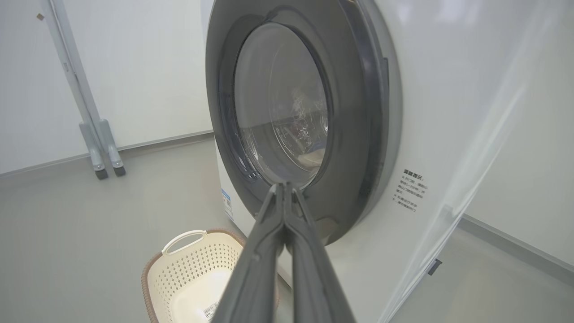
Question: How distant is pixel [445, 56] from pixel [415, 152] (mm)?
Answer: It comes to 85 mm.

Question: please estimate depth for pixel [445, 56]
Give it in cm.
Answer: Pixel [445, 56] sits about 17.7 cm away.

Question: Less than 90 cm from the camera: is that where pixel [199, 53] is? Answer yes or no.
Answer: No.

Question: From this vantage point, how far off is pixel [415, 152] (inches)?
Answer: The depth is 8.4 in.

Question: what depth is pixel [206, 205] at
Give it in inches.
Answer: Roughly 35.8 in.

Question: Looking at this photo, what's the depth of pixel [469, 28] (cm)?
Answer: The depth is 16.1 cm.

